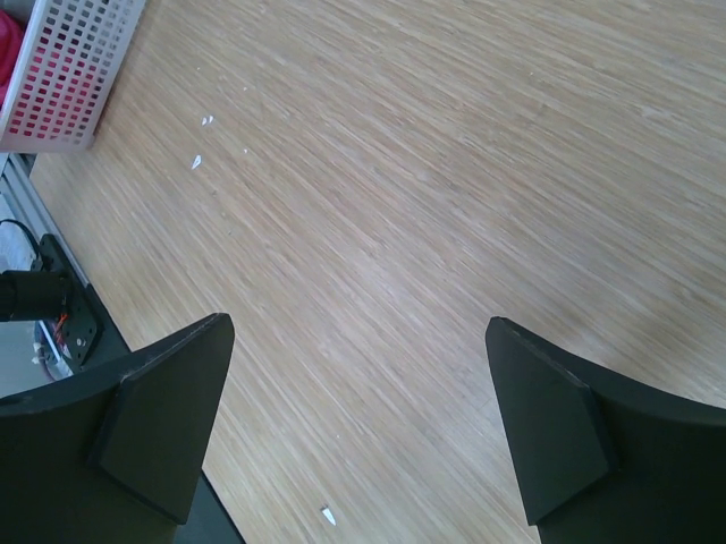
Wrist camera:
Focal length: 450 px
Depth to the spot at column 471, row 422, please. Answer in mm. 281
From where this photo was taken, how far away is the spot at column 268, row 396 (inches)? 14.9
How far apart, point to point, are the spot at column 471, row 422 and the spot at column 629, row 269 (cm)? 13.0
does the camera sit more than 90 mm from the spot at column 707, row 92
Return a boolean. true
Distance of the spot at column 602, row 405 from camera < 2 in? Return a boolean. false
